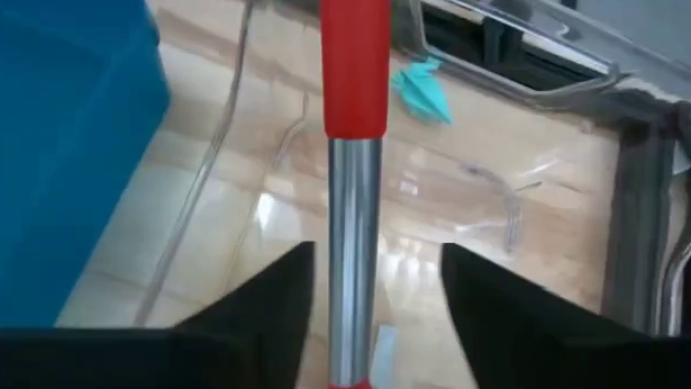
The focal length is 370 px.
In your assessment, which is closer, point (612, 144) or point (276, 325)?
point (276, 325)

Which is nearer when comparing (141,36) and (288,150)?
(141,36)

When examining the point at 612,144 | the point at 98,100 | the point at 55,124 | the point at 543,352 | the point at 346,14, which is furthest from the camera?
the point at 612,144

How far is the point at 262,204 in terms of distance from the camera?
0.195 metres

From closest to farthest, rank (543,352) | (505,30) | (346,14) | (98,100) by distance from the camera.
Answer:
1. (543,352)
2. (346,14)
3. (98,100)
4. (505,30)

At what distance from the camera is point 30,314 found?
0.138m

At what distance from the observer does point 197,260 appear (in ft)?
0.602

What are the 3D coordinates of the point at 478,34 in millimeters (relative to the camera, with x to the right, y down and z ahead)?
(81, -98, 221)

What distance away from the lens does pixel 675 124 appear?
0.231 m

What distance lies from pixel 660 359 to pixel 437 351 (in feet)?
0.557

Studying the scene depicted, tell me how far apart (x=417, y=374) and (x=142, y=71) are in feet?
0.642

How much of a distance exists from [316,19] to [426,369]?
0.694 ft

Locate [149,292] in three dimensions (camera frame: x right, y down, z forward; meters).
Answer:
(-0.095, 0.048, 0.177)

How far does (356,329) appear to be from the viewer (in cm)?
11.7

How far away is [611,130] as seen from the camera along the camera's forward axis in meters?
0.247

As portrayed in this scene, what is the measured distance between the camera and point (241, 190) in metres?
0.194

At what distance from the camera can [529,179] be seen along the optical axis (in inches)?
8.96

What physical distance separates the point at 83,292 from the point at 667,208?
13.02 inches

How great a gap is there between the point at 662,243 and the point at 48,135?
13.77 inches

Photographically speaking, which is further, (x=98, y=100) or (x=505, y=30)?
(x=505, y=30)

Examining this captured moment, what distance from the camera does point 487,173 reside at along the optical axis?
0.731ft

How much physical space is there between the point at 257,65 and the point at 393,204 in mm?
112

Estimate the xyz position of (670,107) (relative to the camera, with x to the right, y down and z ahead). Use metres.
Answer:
(0.209, -0.056, 0.231)
